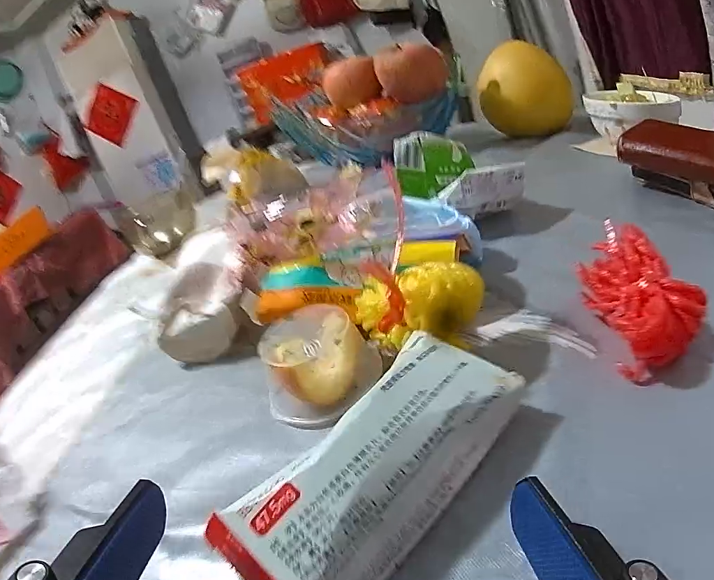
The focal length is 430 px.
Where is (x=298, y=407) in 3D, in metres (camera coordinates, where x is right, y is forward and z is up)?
(-0.026, 0.182, -0.051)

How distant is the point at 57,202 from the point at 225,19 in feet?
5.443

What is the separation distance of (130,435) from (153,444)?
0.079ft

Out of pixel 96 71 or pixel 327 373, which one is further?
pixel 96 71

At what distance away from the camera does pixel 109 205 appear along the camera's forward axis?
2.643 m

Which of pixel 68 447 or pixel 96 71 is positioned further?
pixel 96 71

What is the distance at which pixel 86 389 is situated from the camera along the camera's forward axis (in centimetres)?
27.7

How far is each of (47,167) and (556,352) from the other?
3.217 metres

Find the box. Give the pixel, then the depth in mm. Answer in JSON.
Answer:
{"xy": [373, 495], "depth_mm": 110}

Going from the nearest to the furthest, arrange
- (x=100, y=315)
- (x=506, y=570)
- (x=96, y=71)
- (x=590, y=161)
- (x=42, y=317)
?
(x=506, y=570) → (x=590, y=161) → (x=100, y=315) → (x=42, y=317) → (x=96, y=71)

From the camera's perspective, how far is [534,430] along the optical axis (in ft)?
0.456

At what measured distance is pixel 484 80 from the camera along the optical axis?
1.604 ft

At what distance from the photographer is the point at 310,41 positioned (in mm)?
2118

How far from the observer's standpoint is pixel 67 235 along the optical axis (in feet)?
4.997

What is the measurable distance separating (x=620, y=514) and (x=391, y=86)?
0.475m

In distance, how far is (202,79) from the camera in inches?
90.10

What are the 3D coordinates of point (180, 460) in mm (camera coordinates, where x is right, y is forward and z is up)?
(-84, 180, -79)

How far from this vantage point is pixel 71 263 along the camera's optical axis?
1.524 m
